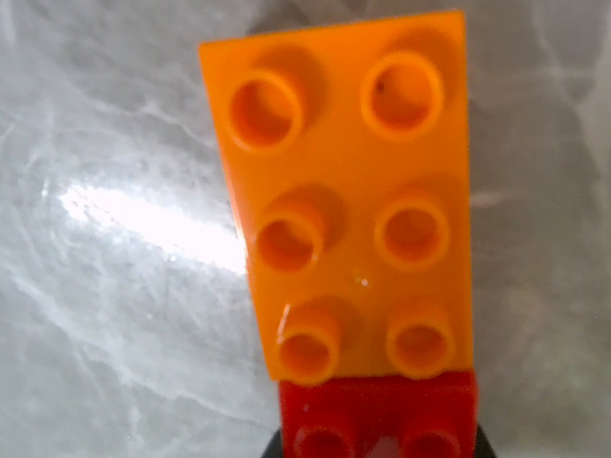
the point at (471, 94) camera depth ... 7 centimetres
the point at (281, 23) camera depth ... 7 centimetres
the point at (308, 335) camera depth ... 7 centimetres
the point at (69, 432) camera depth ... 11 centimetres
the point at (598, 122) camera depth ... 7 centimetres
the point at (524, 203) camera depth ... 7 centimetres
